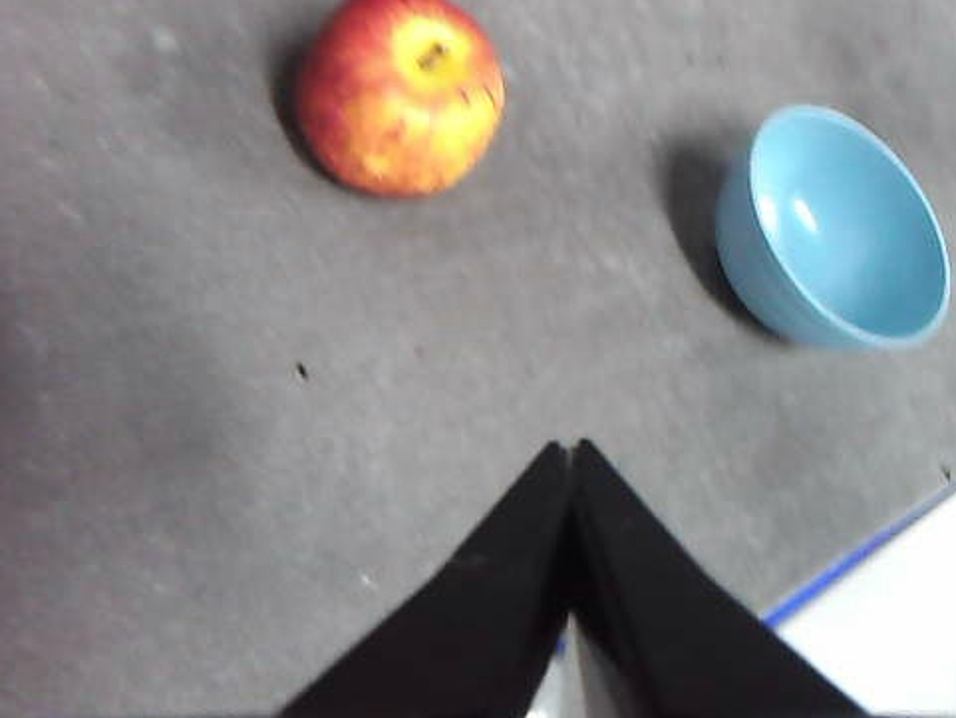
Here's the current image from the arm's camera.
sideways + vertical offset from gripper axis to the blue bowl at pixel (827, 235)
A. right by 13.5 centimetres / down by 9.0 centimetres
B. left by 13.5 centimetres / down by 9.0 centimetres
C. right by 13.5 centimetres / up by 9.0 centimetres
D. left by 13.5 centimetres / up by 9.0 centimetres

A. right by 13.5 centimetres / down by 9.0 centimetres

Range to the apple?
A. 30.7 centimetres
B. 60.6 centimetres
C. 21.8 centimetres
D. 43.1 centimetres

A. 30.7 centimetres

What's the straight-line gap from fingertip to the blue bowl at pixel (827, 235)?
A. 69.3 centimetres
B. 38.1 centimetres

B. 38.1 centimetres

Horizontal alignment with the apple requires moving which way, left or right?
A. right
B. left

B. left

